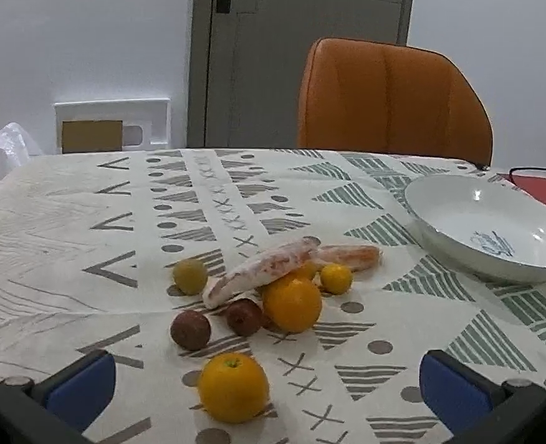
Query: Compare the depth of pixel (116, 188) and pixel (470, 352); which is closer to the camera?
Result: Pixel (470, 352)
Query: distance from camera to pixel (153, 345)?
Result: 28.8cm
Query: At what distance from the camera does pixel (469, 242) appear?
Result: 45.0cm
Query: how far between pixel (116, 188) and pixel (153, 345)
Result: 26.3cm
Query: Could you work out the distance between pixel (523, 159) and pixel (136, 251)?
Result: 123.8cm
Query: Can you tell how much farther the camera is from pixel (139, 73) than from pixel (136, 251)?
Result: 130.1cm
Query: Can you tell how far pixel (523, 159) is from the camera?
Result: 123.5cm
